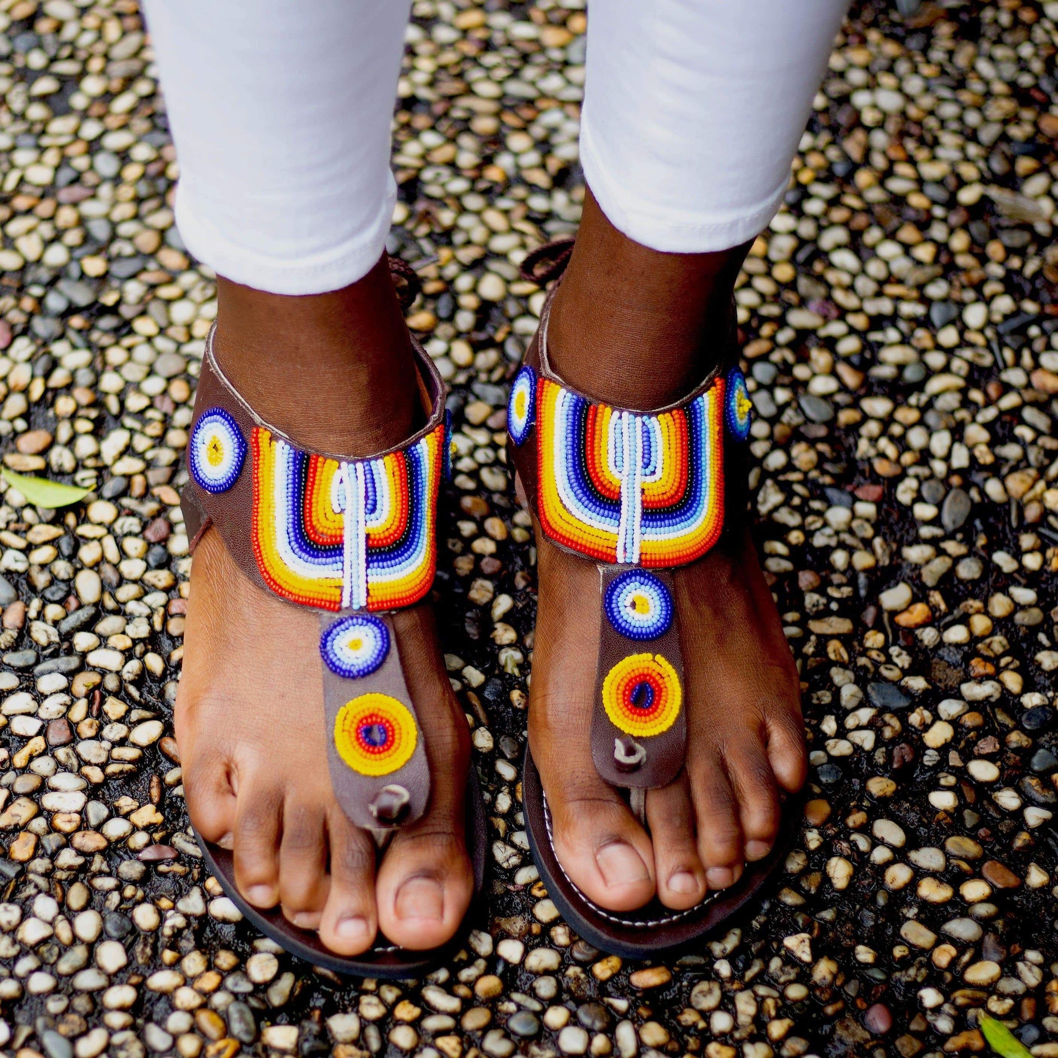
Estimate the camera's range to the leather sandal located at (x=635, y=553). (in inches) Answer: 21 in
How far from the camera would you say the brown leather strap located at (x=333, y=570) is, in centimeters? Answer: 51 cm
